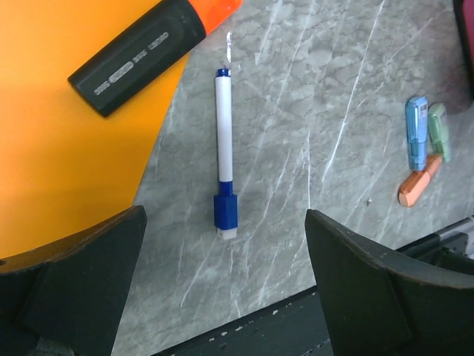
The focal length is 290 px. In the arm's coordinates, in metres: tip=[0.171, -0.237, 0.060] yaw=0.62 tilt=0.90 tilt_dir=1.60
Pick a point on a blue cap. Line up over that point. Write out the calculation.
Blue cap: pixel (226, 212)
Spot straight below the gripper: (184, 196)
Gap right in the image ≈ 0.024 m
Gap up in the image ≈ -0.012 m
Image right, in the arm's axes = (cos(yaw), sin(yaw)) = (cos(0.62), sin(0.62)) = (0.814, 0.581)
Image up, in the arm's axes = (-sin(yaw), cos(yaw)) = (-0.581, 0.814)
Move = gap right × image right + gap up × image up = 0.024 × (0.814, 0.581) + (-0.012) × (-0.581, 0.814) = (0.027, 0.004) m
New position = tip + move = (0.171, -0.237) + (0.027, 0.004) = (0.198, -0.233) m
Length of the move = √(0.027² + 0.004²) = 0.027 m
Lined up before moving (within 0.02 m)? 0.027 ≥ 0.02, so no
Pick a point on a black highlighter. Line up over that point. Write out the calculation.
Black highlighter: pixel (141, 48)
Spot straight below the gripper: (184, 196)
Gap right in the image ≈ -0.030 m
Gap up in the image ≈ 0.083 m
Image right, in the arm's axes = (cos(yaw), sin(yaw)) = (cos(0.62), sin(0.62)) = (0.814, 0.581)
Image up, in the arm's axes = (-sin(yaw), cos(yaw)) = (-0.581, 0.814)
Move = gap right × image right + gap up × image up = -0.030 × (0.814, 0.581) + 0.083 × (-0.581, 0.814) = (-0.073, 0.050) m
New position = tip + move = (0.171, -0.237) + (-0.073, 0.050) = (0.098, -0.187) m
Length of the move = √((-0.073)² + 0.050²) = 0.088 m
Lined up before moving (within 0.02 m)? 0.088 ≥ 0.02, so no
